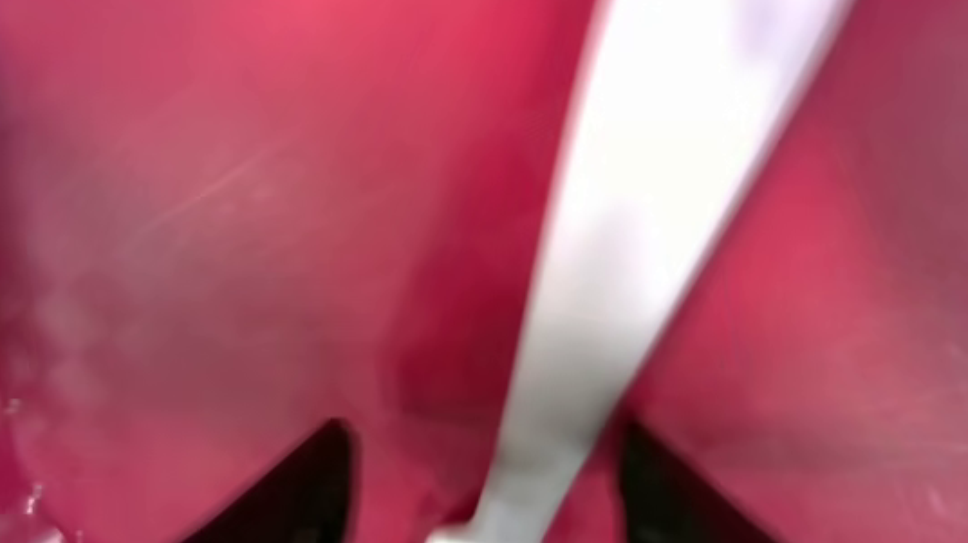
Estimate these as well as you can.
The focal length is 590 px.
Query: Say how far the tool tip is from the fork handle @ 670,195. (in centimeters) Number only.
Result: 5.2
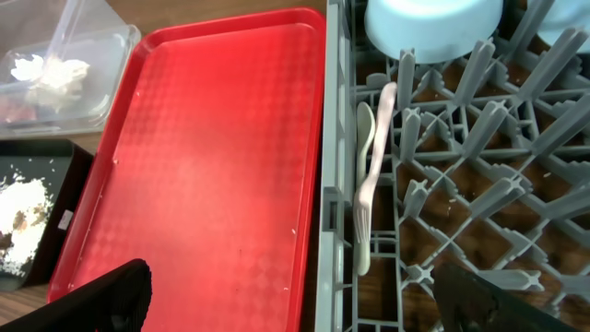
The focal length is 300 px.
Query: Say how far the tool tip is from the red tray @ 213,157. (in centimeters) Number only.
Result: 27.9
